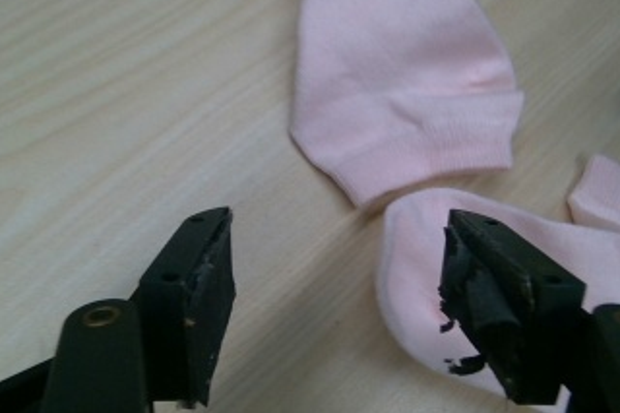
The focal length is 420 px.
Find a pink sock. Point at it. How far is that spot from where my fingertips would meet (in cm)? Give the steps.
Where the fingertips would meet: pixel (338, 247), depth ≈ 11.4 cm
Pink sock: pixel (409, 97), depth ≈ 16.1 cm
Forward = object depth − fingertip depth = 16.1 − 11.4 = 4.7 cm
Right of the fingertips ≈ 3.1 cm
Down from the fingertips ≈ -5.4 cm
Total distance = √(forward² + right² + down²) = √(4.7² + 3.1² + (-5.4)²) = 7.8 cm
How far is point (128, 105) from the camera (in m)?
0.158
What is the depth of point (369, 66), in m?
0.157
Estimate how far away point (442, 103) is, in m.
0.156
